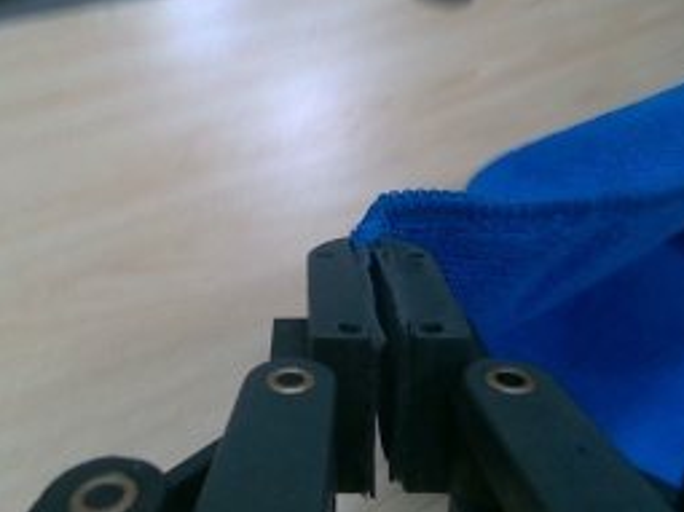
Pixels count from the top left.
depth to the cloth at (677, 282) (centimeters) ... 25
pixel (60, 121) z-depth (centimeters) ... 30
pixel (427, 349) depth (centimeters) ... 8
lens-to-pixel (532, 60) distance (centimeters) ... 39
